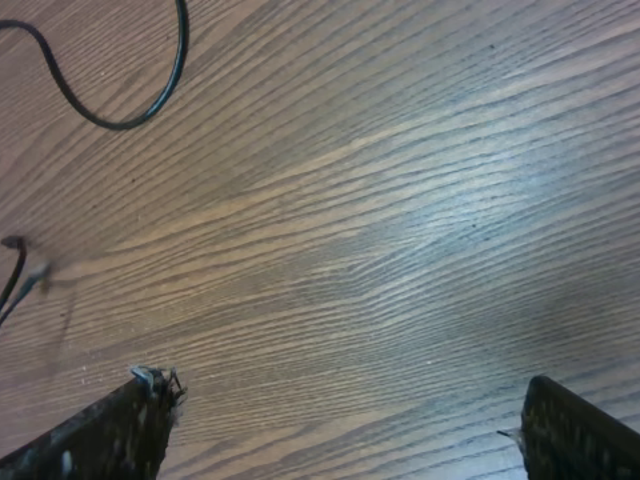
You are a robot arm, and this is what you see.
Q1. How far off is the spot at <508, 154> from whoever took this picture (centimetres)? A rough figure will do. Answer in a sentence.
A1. Seen from the camera, the spot at <508, 154> lies at a depth of 23 centimetres.

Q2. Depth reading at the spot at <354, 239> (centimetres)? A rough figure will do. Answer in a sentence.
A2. The photo places the spot at <354, 239> at a depth of 27 centimetres.

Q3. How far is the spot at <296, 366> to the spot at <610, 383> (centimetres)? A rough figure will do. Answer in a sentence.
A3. Taking depth into account, the spot at <296, 366> and the spot at <610, 383> are 18 centimetres apart.

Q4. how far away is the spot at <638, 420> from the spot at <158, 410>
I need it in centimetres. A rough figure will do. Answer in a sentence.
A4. As the crow flies, the spot at <158, 410> to the spot at <638, 420> is 24 centimetres.

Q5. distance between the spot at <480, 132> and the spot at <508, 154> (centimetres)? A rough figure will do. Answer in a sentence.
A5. The spot at <480, 132> and the spot at <508, 154> are 2 centimetres apart.

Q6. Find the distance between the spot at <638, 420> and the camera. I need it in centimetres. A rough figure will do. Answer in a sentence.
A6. Measured from the camera, the spot at <638, 420> is 21 centimetres away.

